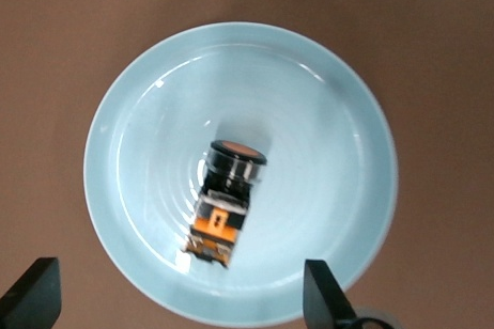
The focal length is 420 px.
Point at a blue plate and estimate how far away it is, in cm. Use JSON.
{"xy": [136, 154], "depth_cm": 26.3}
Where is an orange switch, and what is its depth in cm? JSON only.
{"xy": [227, 202], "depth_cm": 23.0}
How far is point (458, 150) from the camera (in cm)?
25.0
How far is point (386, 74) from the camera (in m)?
0.249
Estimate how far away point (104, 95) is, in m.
0.247
